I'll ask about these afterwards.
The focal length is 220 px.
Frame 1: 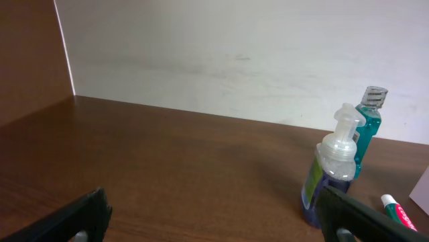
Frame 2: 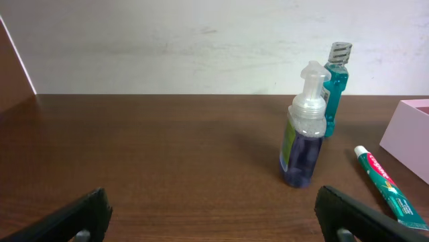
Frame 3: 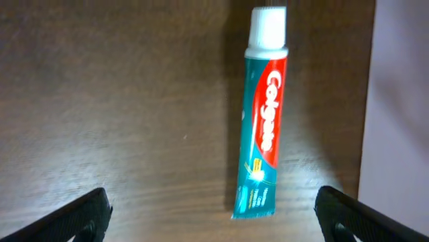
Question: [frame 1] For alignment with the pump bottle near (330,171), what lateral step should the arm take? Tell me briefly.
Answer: Just about 15.1cm to the right.

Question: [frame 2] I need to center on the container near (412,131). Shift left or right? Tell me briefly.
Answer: Hmm, right.

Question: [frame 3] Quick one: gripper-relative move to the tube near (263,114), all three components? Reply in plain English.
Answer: 2.7cm to the right, 2.3cm up and 3.9cm forward, relative to the hand.

